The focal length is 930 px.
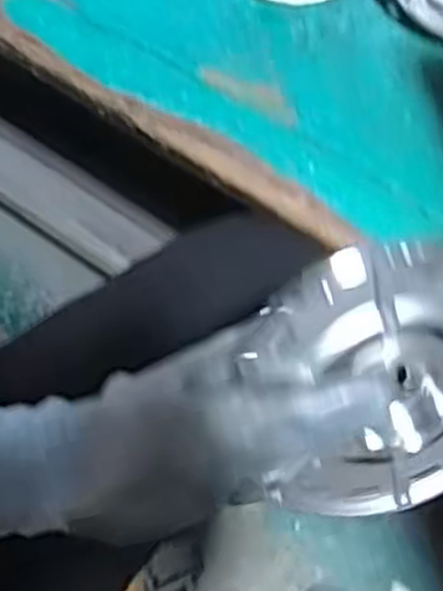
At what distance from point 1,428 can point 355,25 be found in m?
0.292

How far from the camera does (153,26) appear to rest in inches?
19.33

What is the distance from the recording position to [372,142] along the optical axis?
18.37 inches

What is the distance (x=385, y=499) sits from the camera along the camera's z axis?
33.4 centimetres

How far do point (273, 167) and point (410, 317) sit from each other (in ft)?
0.655

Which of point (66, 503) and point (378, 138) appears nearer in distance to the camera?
point (66, 503)

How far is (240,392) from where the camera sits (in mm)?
279

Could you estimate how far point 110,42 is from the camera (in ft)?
1.618

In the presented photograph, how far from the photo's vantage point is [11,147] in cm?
101.6

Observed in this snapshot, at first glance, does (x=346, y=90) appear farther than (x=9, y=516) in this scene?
Yes

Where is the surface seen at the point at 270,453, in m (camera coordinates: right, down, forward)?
(0.015, 0.047, 0.279)

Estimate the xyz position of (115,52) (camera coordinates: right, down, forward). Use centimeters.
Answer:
(-5.5, -12.7, 49.2)

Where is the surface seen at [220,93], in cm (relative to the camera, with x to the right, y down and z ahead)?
(0.0, -10.4, 48.2)

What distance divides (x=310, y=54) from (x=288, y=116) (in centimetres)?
3.8

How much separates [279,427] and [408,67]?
0.265 metres

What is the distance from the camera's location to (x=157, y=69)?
0.488 metres

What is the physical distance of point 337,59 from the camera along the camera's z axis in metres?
0.483

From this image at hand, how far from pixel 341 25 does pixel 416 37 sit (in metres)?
0.040

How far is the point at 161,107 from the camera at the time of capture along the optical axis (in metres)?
0.481

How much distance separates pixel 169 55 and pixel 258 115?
5.7cm
